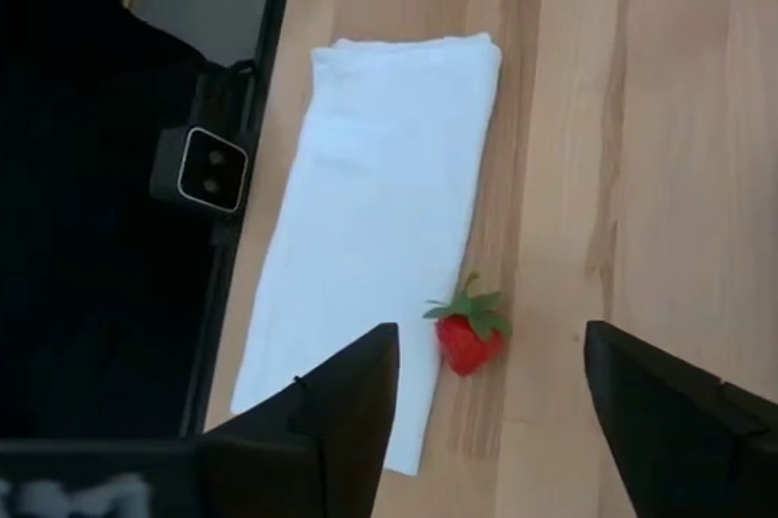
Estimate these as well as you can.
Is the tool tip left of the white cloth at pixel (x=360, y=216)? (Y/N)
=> N
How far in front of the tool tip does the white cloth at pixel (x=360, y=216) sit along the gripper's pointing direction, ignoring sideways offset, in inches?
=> I'd say 6.5 inches.
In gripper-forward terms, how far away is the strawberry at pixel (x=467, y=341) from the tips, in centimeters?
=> Close to 9.5 centimeters.
